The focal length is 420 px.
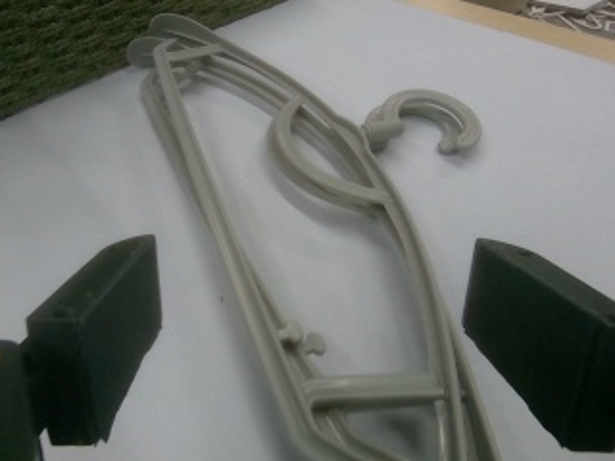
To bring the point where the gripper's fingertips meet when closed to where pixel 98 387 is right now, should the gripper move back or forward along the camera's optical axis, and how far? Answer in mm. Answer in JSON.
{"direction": "back", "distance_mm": 49}

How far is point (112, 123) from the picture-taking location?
0.312m

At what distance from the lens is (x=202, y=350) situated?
189mm

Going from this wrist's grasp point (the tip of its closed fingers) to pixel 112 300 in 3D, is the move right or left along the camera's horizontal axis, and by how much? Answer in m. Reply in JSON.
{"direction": "left", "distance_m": 0.034}

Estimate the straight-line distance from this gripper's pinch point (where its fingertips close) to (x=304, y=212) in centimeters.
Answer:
13.6

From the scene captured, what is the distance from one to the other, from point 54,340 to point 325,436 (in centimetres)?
11.9

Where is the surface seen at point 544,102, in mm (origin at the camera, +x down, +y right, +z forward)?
(-94, 173, 318)

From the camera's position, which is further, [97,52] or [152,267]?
[97,52]

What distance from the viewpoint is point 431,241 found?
0.760 ft

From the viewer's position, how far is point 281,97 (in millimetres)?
320

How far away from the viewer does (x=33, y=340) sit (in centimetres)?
6.0

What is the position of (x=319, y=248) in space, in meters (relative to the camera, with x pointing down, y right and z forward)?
(0.010, 0.006, 0.229)

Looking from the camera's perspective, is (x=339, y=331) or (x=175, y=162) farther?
(x=175, y=162)

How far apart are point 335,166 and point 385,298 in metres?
0.102

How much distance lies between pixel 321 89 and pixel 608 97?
0.208 meters

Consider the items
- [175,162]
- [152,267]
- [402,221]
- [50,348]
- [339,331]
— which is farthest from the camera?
[175,162]

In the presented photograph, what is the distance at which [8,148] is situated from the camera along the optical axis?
11.57 inches

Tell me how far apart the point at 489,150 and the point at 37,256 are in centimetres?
28.6

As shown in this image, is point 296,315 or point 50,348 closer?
point 50,348

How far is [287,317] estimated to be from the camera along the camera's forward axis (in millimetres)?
199

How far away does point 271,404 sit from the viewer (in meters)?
0.173

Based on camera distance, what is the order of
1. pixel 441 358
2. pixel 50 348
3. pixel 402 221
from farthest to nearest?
pixel 402 221
pixel 441 358
pixel 50 348

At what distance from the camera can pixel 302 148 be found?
11.28 inches

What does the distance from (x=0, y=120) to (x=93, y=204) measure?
0.152m

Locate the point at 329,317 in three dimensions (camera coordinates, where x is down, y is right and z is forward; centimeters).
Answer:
(4.2, 1.0, 20.1)

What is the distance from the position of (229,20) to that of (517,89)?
28.1 centimetres

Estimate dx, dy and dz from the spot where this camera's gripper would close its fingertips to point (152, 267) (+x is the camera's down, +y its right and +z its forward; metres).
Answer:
(0.002, -0.033, -0.024)
